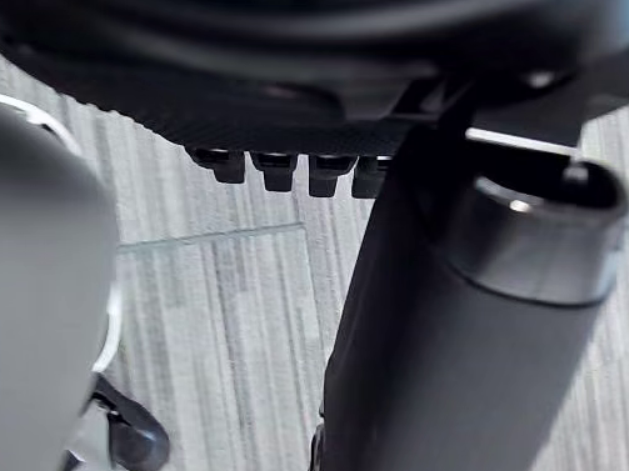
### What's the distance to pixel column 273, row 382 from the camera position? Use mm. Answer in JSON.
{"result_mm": 616}

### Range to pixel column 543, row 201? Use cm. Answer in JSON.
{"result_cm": 4.0}

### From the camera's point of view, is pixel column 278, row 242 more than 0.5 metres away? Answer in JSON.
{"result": true}

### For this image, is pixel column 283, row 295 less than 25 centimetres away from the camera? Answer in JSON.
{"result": false}

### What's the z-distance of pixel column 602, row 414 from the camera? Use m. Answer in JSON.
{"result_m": 0.985}

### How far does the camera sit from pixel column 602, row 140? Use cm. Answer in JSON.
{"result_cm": 101.8}

